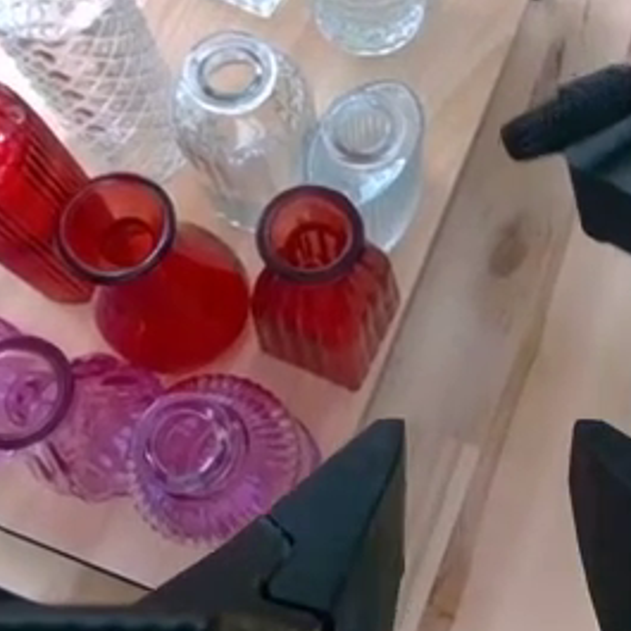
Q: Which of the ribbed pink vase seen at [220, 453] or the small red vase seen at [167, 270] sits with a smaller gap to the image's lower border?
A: the ribbed pink vase
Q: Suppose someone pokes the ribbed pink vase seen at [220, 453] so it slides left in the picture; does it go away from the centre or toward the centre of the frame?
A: away from the centre
